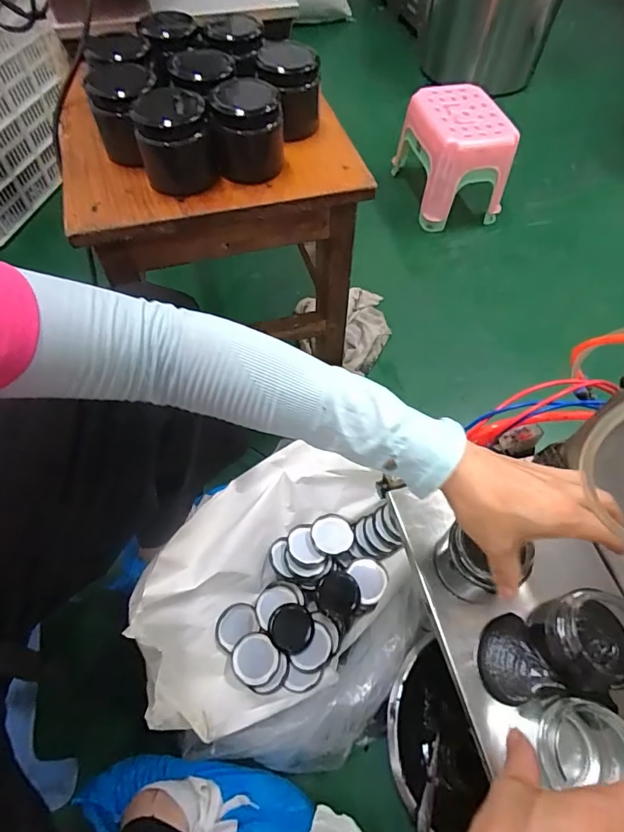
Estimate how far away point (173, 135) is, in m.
0.398
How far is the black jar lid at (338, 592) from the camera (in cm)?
65.7
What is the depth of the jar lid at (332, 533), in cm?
69.6
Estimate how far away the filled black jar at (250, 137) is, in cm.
44.0
